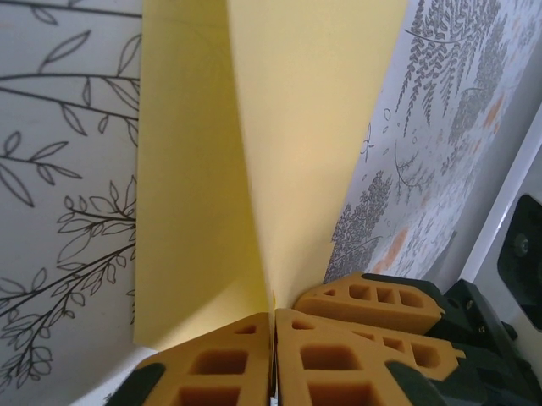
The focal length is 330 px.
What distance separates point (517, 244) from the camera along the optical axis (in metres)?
0.137

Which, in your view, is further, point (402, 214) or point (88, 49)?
point (402, 214)

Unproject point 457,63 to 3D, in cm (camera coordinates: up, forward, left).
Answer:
(8.8, 20.8, -12.0)

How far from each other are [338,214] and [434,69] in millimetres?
100

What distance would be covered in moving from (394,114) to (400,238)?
0.148 meters

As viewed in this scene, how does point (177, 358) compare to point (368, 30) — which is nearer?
point (177, 358)

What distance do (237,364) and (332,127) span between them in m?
0.083

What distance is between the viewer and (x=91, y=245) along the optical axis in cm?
6.4

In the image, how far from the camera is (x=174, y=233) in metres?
0.079

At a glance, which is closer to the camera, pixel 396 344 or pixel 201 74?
pixel 201 74

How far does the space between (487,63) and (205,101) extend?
0.971 feet

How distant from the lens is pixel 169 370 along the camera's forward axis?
6.2cm

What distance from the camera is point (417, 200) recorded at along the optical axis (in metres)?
0.271

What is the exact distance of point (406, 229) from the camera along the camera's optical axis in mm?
282

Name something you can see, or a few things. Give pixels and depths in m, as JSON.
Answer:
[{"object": "paper", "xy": [296, 127], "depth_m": 0.102}]

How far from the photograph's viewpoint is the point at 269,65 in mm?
83

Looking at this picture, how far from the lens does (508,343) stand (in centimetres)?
14.4

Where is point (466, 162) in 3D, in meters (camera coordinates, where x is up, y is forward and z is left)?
(0.048, 0.395, -0.237)
